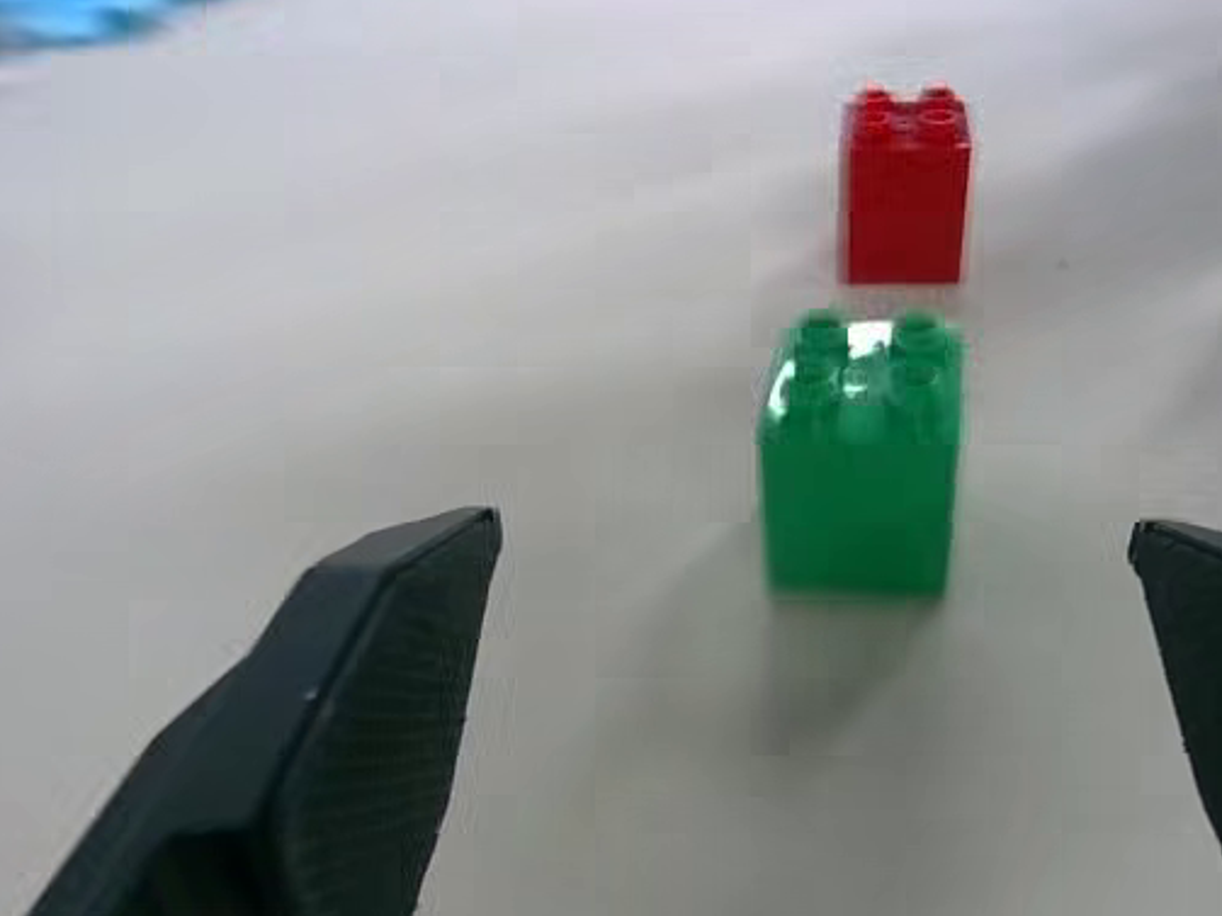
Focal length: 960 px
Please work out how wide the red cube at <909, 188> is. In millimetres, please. About 32 millimetres across.
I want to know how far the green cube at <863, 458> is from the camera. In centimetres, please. 16 centimetres from the camera.
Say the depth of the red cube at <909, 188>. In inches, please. Roughly 10 inches.
